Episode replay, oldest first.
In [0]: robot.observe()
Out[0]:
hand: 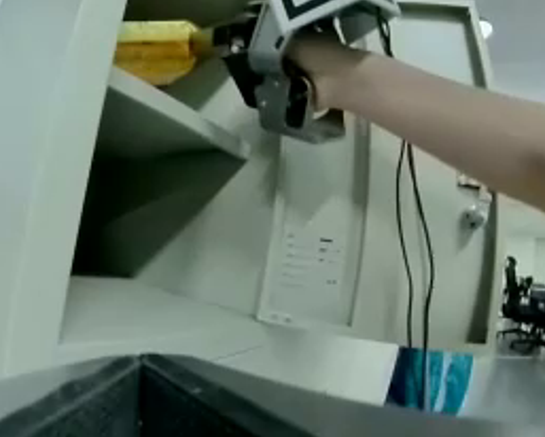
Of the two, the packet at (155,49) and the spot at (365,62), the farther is the packet at (155,49).
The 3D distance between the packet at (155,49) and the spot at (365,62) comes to twenty centimetres.
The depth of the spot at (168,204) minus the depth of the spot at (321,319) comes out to eleven centimetres.
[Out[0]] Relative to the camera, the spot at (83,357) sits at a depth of sixteen centimetres.
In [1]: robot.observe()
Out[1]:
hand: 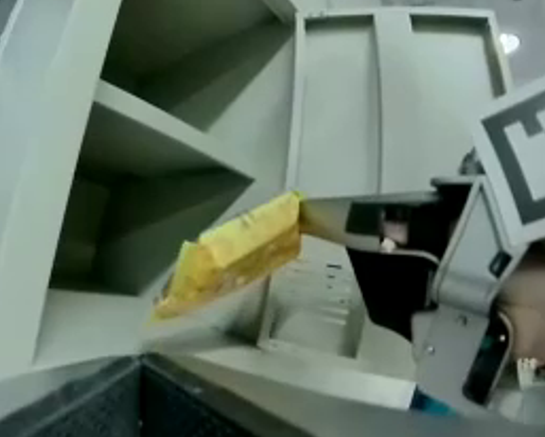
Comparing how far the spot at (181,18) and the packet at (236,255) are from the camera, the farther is the spot at (181,18).
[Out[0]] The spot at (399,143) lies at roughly thirty-seven centimetres from the camera.
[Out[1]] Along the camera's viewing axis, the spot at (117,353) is twenty centimetres out.
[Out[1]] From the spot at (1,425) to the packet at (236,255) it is fifteen centimetres.
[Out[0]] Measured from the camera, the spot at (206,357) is twenty-seven centimetres away.
